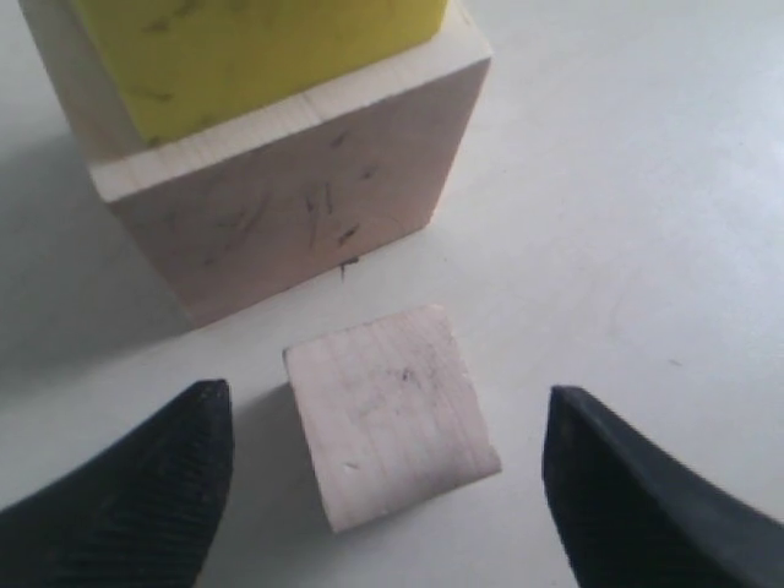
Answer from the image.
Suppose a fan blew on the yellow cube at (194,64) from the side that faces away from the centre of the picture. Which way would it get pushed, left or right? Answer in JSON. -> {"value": "right"}
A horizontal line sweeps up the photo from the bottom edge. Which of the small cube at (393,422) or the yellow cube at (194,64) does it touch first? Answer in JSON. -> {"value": "the small cube"}
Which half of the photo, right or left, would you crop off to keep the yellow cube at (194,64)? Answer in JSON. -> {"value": "right"}
